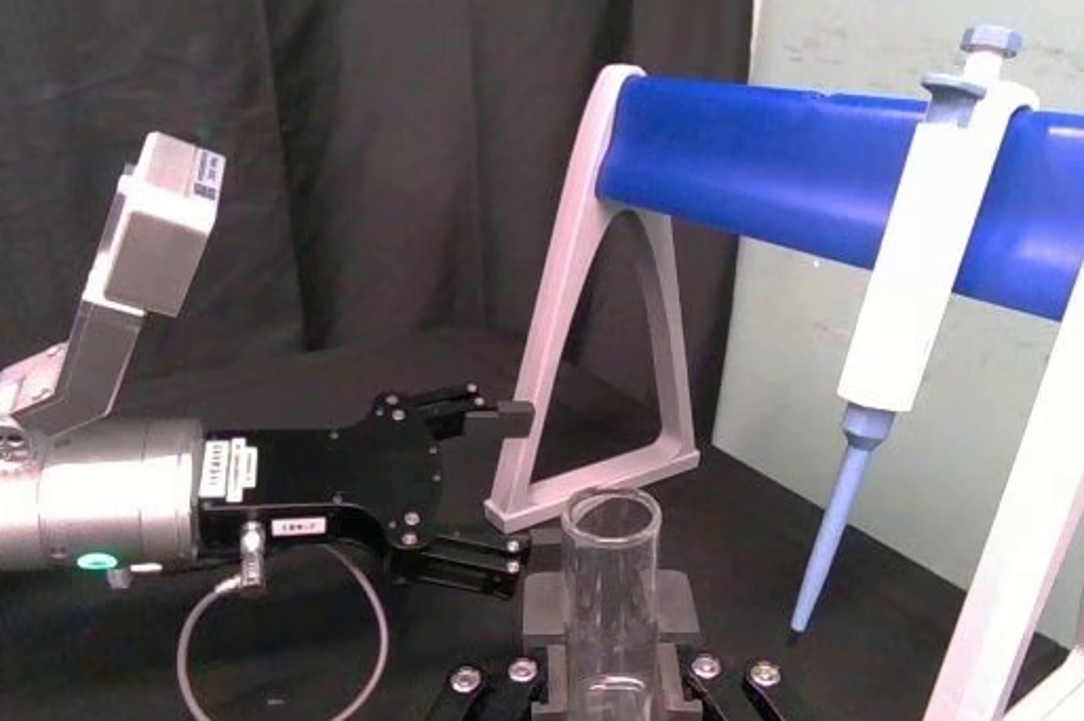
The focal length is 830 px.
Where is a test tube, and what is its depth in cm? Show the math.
Location: (612, 525)
Endpoints: (566, 627), (656, 627)
Size in the image = 656 - 566 = 90 px
Actual size ≈ 1.5 cm
Depth = focal length · actual size / size in the image = 830 · 1.5 / 90 = 13.8 cm
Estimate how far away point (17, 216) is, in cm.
64.1
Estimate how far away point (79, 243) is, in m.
0.670
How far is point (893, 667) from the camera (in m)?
0.424
